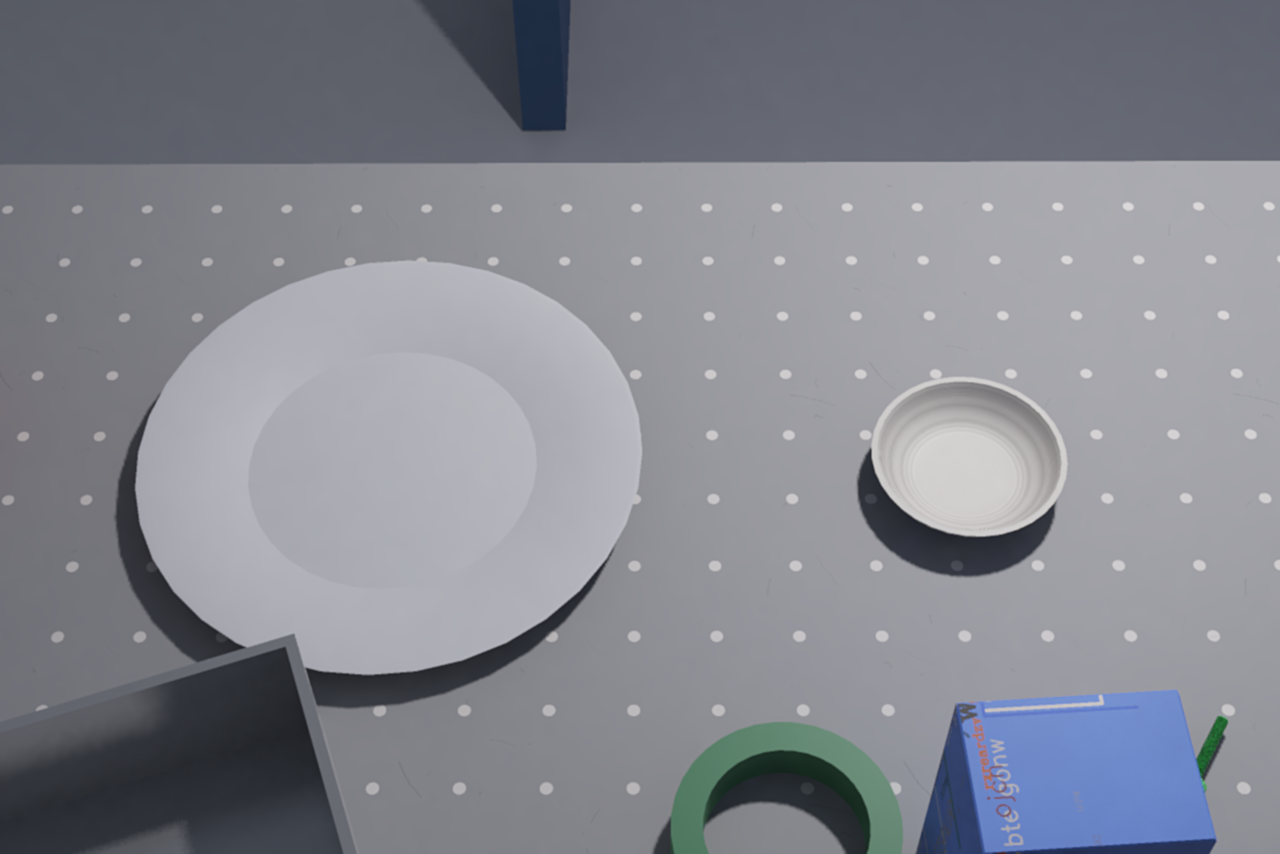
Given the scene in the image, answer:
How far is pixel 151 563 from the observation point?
3.206 ft

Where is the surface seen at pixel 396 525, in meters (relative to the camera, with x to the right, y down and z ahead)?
(-0.126, 0.051, 0.985)

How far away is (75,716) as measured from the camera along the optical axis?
0.842 m

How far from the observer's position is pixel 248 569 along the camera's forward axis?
96.3cm

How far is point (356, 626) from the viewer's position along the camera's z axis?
37.06 inches

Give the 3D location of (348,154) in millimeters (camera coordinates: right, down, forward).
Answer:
(-348, -325, 2277)

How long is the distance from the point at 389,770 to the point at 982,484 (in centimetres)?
33.9

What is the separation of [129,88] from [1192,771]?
1.891 m

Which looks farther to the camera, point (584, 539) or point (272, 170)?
point (272, 170)

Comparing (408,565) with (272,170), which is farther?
(272,170)

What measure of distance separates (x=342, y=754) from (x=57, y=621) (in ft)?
0.549

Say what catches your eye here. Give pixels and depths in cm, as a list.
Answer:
- plate [389, 466]: 100.7 cm

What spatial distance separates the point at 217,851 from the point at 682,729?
22.5 centimetres

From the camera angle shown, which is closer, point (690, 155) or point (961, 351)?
point (961, 351)

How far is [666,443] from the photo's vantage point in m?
1.019

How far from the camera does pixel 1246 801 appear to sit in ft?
2.937

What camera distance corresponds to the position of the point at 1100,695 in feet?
2.510

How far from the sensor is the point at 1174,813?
0.735 m
